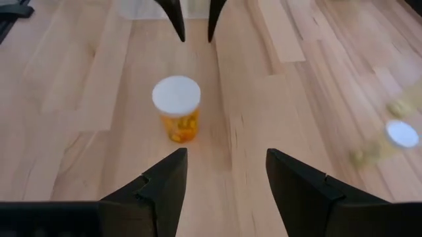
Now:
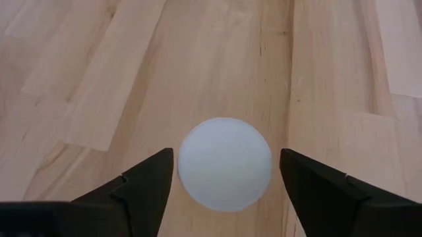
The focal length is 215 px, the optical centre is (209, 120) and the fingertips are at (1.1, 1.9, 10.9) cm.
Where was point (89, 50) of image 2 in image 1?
[83, 78]
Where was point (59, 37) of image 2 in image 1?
[60, 73]
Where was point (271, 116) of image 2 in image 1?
[210, 88]
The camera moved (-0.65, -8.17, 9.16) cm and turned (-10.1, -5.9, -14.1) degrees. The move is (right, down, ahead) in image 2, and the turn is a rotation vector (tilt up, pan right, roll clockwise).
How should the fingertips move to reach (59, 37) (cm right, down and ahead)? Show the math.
In image 1: (60, 73)
Lens distortion: small
Without the rotation = (60, 73) rotated by (10.1, 5.9, 14.1) degrees = (102, 2)
Parallax in x = 102 - 59 = 43 px
Pixels from centre = 102 - 209 = -107 px
Depth = (focal length × move right - pixels from centre × move ahead) / parallax = (215 × (-0.65) - (-107) × 9.16) / 43 = (-139.75 - (-980.12)) / 43 = 840.37 / 43 = 19.5 cm
Right of the camera ≈ -13.9 cm
Down from the camera ≈ -7.7 cm
Offset = (right, down, depth) - fingertips = (-13.9, -7.7, 19.5) - (1.1, 1.9, 10.9) = (-15.0, -9.6, 8.6) cm
Would closing now pinch that exact spot? no
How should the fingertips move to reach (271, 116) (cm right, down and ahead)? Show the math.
In image 1: (210, 88)
Lens distortion: small
Without the rotation = (210, 88) rotated by (10.1, 5.9, 14.1) degrees = (246, 52)
Parallax in y = 52 - 116 = -64 px
Pixels from centre = 52 - 120 = -68 px
Depth = (focal length × move down - pixels from centre × move ahead) / parallax = (215 × (-8.17) - (-68) × 9.16) / (-64) = (-1756.55 - (-622.88)) / (-64) = -1133.67 / (-64) = 17.7 cm
Right of the camera = (x - centre x) × depth / focal length = (271 - 209) × 17.7 / 215 = 5.1 cm
Down from the camera = (y - centre y) × depth / focal length = (116 - 120) × 17.7 / 215 = -0.3 cm
Offset = (right, down, depth) - fingertips = (5.1, -0.3, 17.7) - (1.1, 1.9, 10.9) = (4.0, -2.2, 6.8) cm
Would closing now pinch that exact spot? no
